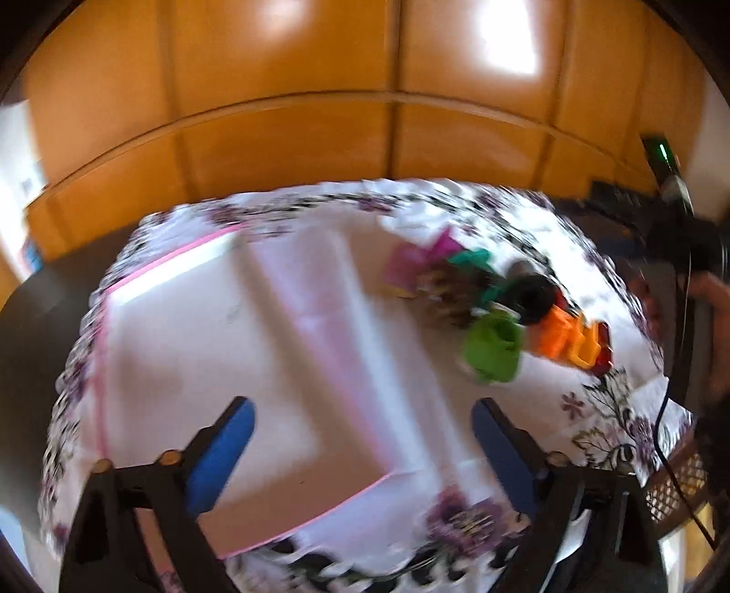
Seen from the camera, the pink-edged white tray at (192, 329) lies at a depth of 22.7 cm.
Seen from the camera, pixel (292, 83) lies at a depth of 31.8 cm.
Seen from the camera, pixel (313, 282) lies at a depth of 27.2 cm.
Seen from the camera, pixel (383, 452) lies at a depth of 17.2 cm.
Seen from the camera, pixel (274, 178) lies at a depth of 44.8 cm.
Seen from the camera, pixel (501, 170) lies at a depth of 50.6 cm.
